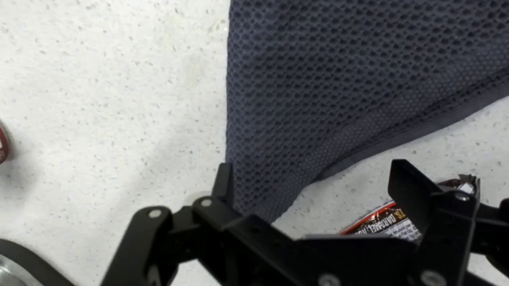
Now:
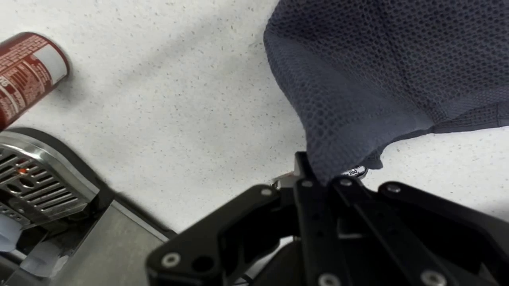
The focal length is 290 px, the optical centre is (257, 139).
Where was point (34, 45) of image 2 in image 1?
out of view
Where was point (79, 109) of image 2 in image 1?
[35, 196]
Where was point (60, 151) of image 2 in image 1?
[23, 264]
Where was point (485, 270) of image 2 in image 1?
on the gripper
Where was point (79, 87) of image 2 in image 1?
[27, 165]
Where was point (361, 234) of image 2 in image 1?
on the gripper
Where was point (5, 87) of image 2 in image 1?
out of view
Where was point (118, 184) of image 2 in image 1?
out of view
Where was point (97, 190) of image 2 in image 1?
out of view
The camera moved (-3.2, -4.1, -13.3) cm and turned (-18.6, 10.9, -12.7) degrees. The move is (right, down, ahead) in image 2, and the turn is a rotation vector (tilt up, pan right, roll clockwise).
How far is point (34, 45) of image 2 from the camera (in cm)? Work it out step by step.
Match in image 1: out of view, so can't triangulate
Depth: about 27.5 cm
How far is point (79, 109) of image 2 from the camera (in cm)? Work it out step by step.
Match in image 1: (35, 196)
Lens distortion: small
Without the rotation = (35, 196) rotated by (18.6, -10.9, 12.7) degrees = (-72, 35)
Disparity in x = -72 - 79 = -151 px
Pixels from centre = -72 - 257 = -329 px
Depth = (focal length * move right - pixels from centre * move ahead) / disparity = (290 * (-3.2) - (-329) * (-13.3)) / (-151) = (-928 - 4375.7) / (-151) = -5303.7 / (-151) = 35.1 cm
